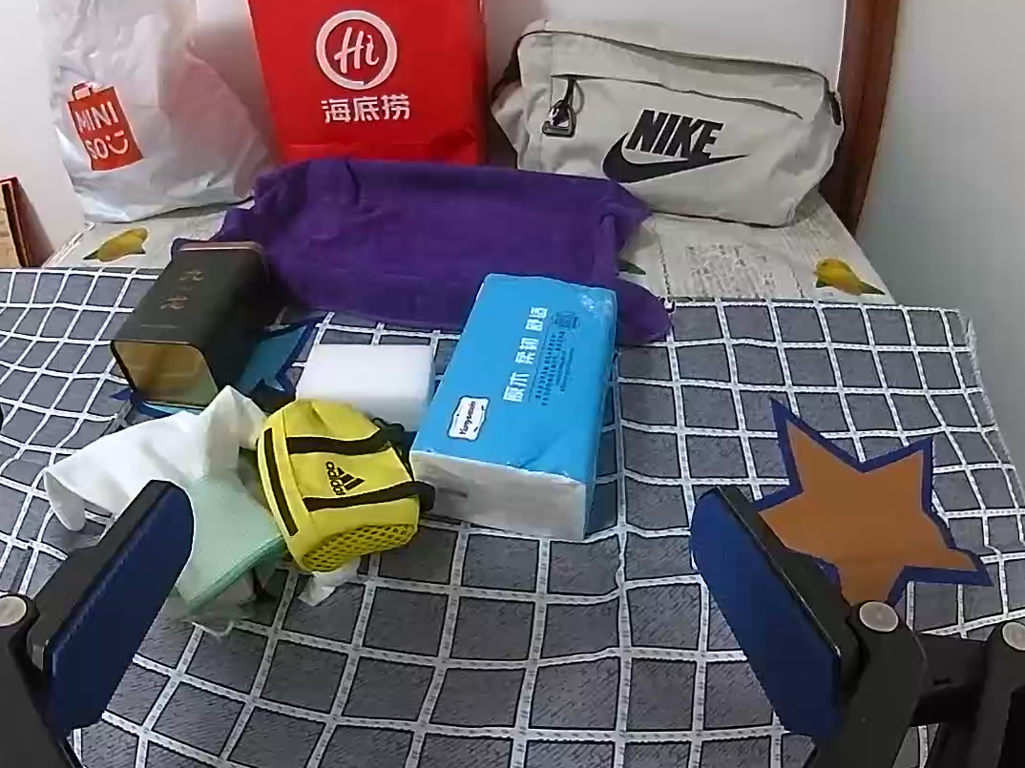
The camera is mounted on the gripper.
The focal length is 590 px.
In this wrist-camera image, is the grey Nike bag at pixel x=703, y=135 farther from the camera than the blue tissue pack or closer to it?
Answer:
Farther.
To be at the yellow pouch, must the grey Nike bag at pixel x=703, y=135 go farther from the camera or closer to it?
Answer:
Closer.
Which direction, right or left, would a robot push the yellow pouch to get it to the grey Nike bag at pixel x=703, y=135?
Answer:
Right.
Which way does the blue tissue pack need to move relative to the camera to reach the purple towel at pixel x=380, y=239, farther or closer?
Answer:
Farther.
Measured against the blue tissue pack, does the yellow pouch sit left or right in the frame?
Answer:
Left.
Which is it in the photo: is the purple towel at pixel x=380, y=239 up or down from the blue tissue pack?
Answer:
Up.
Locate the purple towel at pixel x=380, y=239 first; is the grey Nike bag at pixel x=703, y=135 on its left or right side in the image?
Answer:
Right.
